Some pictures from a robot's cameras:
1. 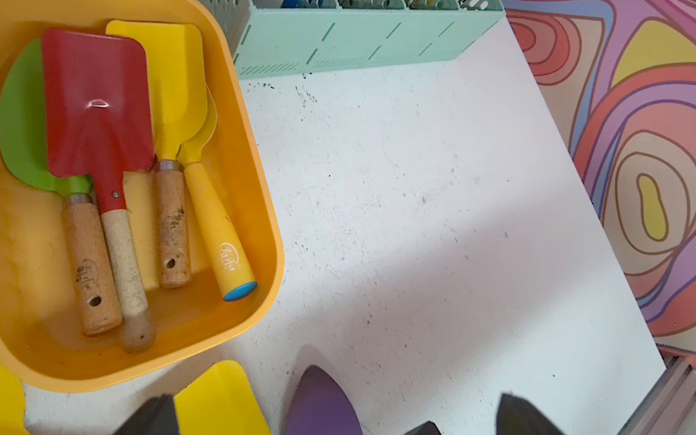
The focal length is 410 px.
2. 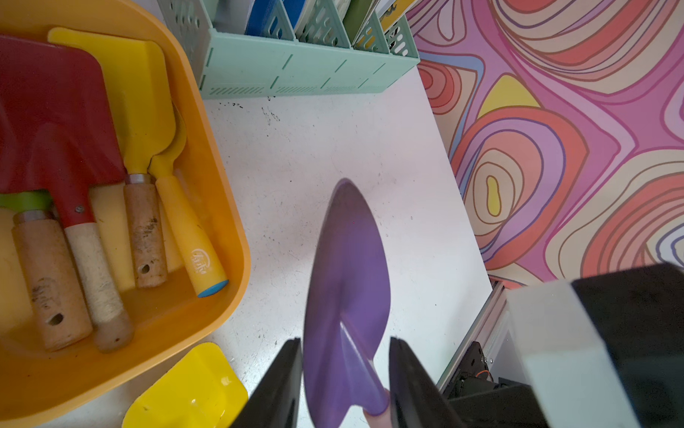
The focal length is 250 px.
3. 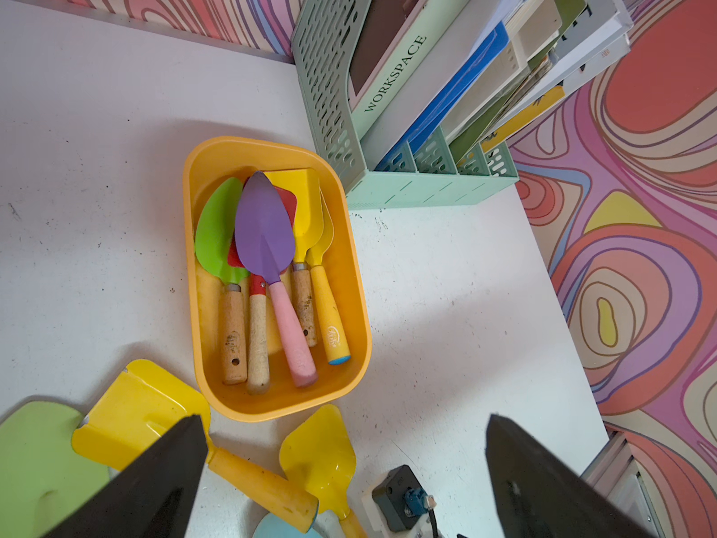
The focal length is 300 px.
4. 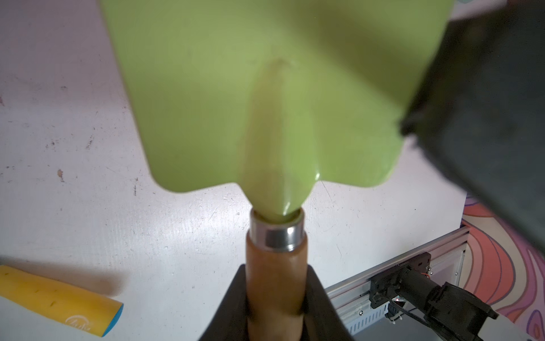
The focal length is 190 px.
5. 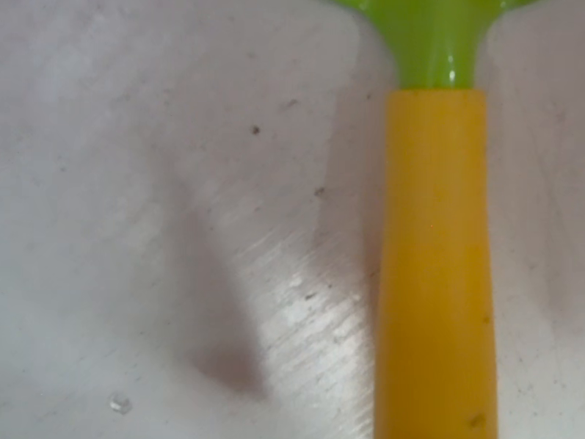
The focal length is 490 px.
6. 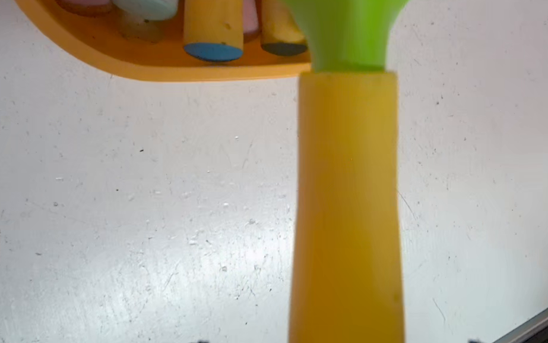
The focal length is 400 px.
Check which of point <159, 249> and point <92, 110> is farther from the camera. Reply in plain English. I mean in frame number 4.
point <159, 249>
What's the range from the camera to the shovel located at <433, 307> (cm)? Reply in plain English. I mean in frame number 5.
About 7.9 cm from the camera.
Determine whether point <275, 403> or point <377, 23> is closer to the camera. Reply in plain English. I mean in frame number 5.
Pretty sure it's point <377, 23>.
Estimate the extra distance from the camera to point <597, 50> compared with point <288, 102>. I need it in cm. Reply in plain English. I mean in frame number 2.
About 7.9 cm.
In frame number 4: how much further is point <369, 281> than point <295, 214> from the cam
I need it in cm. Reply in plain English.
Point <369, 281> sits 32.5 cm further back.
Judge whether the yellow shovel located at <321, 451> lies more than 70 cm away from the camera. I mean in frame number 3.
No.
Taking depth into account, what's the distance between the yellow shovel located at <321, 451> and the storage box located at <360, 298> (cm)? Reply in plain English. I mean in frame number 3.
15.1 cm or so.
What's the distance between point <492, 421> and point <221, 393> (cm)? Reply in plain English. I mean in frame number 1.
About 27.6 cm, straight-line.
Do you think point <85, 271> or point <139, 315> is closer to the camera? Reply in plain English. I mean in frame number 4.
Point <85, 271>, by the look of it.
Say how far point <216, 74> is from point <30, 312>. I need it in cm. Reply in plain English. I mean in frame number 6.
Roughly 15.7 cm in a straight line.
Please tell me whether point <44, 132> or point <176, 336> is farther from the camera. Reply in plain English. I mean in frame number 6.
Probably point <176, 336>.
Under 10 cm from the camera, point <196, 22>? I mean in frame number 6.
No.
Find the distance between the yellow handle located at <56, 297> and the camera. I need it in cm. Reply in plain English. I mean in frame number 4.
Estimated at 16.1 cm.
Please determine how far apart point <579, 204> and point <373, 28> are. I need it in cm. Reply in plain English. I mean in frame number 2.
About 50.4 cm.
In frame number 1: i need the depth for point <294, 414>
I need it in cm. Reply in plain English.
Maybe 31.7 cm.
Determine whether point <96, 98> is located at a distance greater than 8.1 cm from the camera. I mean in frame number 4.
Yes.
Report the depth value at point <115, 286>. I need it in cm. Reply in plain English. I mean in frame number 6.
Its depth is about 24.5 cm.
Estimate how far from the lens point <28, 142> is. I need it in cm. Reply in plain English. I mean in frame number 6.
21.5 cm, roughly.
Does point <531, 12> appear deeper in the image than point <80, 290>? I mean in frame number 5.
No.
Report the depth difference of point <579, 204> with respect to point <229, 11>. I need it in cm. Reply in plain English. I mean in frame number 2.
The gap is 23.9 cm.
